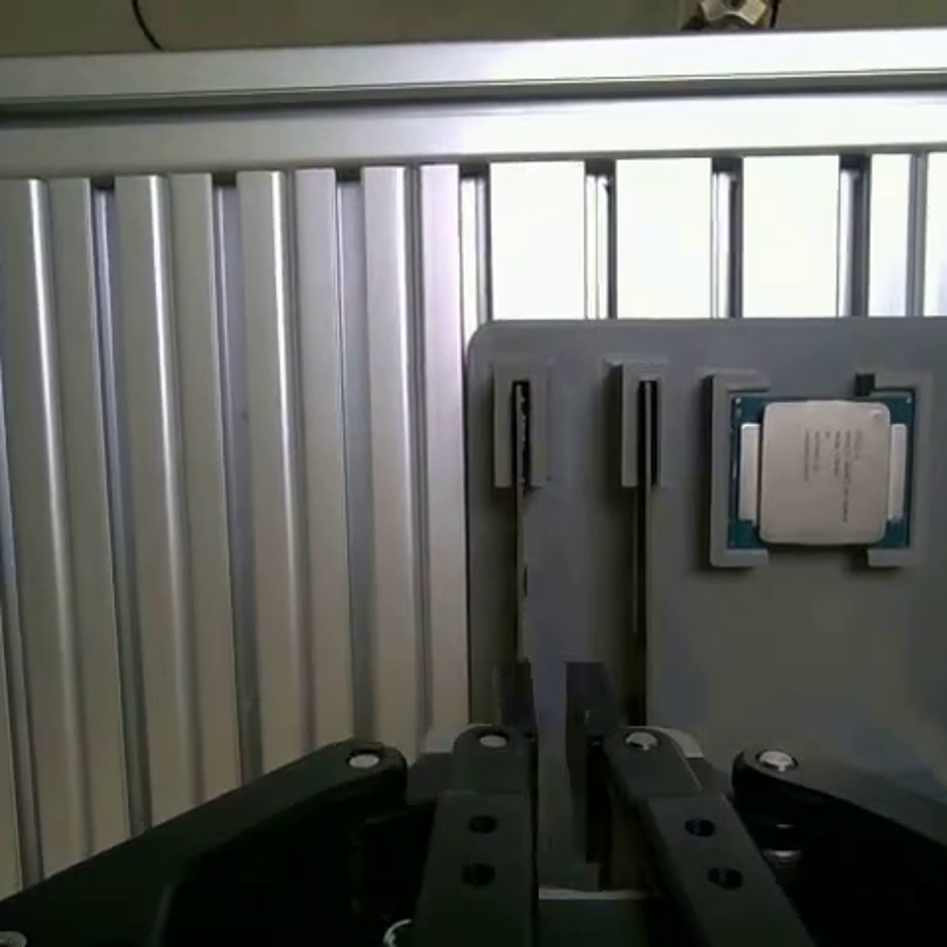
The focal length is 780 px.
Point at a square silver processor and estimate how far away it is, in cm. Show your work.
Location: (827, 448)
Edges: (824, 401), (824, 543)
Apparent span = 543 - 401 = 142 px
True span ~ 4.2 cm
Depth = focal length * true span / apparent span = 780 * 4.2 / 142 = 23.1 cm
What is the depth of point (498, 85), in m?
0.24
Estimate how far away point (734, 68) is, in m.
0.24
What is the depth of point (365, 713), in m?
0.26
